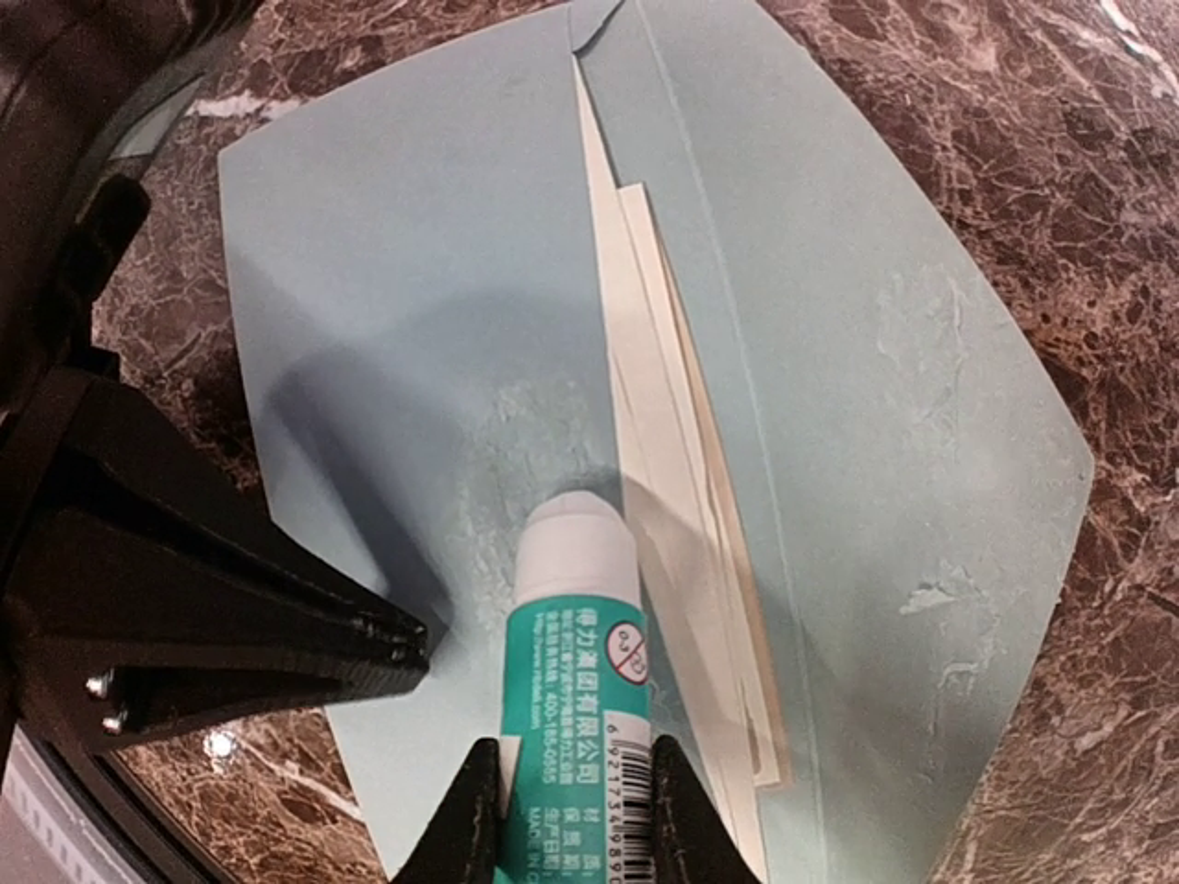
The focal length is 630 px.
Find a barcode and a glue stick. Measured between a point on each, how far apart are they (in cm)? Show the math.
Barcode: pixel (629, 735), depth ~ 8.0 cm
Glue stick: pixel (575, 746), depth ~ 7.7 cm
Difference in the image plane ~ 0.7 cm
Depth difference = 8.0 - 7.7 = 0.3 cm
Straight-line distance = sqrt(difference in the image plane**2 + depth difference**2) = sqrt(0.7**2 + 0.3**2) = 0.8 cm
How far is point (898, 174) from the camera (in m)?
0.103
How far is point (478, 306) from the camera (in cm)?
12.4
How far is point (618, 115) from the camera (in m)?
0.115
